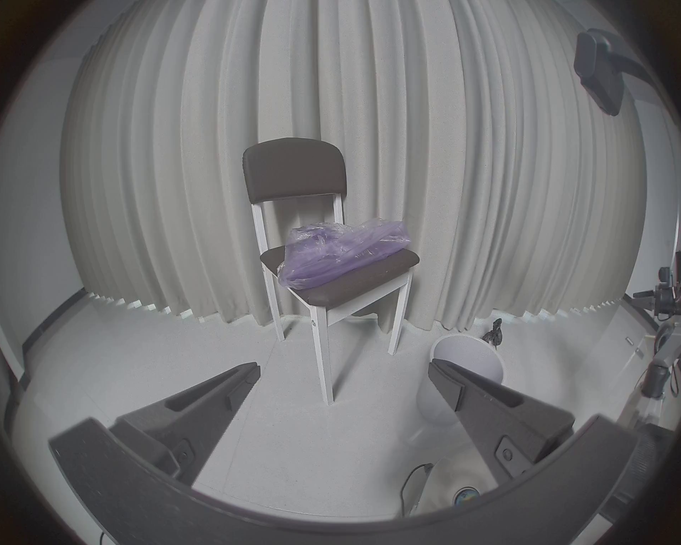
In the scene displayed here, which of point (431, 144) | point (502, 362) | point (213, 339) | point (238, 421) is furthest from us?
point (213, 339)

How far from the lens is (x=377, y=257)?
47.3 centimetres

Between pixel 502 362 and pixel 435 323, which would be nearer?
pixel 502 362

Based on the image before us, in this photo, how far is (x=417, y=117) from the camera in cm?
47.3

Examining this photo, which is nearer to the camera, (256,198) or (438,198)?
(256,198)

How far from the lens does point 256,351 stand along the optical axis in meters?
0.734

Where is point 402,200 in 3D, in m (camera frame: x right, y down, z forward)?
(0.204, -0.236, 0.567)

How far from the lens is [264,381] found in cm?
60.3

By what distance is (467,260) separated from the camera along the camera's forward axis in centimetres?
66.4

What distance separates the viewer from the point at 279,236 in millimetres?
754

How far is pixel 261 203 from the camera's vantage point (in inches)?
21.97

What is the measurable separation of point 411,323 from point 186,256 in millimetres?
1157

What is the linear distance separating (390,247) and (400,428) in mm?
562

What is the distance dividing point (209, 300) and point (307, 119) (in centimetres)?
96.7

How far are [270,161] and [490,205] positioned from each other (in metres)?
0.785

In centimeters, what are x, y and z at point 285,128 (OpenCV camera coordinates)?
(-19.8, -51.7, 54.3)

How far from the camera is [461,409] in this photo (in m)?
0.060

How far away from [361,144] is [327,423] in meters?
0.944

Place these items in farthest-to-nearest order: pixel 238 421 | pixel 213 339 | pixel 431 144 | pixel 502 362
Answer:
pixel 213 339 → pixel 431 144 → pixel 238 421 → pixel 502 362

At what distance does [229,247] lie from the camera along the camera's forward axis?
0.753 meters

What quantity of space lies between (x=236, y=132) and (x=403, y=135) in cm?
57.4

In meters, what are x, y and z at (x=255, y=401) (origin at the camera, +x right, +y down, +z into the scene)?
(-0.295, 0.450, 0.523)

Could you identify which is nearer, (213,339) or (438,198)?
(438,198)
